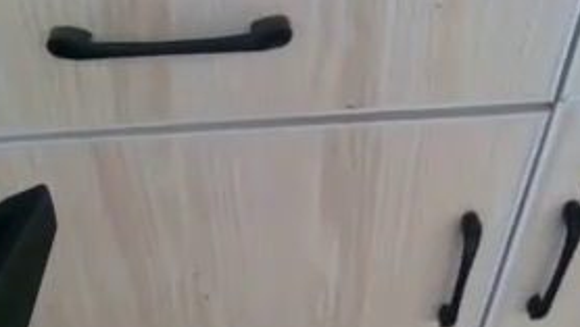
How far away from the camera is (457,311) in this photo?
50.6cm

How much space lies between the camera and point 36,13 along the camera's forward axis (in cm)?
35.8

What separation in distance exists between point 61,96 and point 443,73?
0.713 ft

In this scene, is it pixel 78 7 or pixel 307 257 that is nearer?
pixel 78 7

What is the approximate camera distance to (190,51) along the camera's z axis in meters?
0.367

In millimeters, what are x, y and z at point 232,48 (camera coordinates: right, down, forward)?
(-30, -60, 365)

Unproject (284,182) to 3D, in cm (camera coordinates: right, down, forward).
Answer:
(-0.3, 1.3, 43.4)

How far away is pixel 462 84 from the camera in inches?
15.48

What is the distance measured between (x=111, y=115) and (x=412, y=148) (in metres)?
0.182

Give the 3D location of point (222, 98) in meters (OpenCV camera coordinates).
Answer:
(-0.039, -0.036, 0.396)

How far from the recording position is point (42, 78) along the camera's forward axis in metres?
0.383

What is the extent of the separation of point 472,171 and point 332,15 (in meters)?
0.142

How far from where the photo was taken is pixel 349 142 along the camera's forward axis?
1.371 feet

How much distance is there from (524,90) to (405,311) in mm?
197

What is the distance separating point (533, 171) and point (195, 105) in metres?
0.214

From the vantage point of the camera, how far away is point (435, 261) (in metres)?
0.483

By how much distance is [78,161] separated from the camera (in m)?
0.417

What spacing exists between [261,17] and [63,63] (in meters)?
0.114

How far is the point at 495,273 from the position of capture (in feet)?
1.580
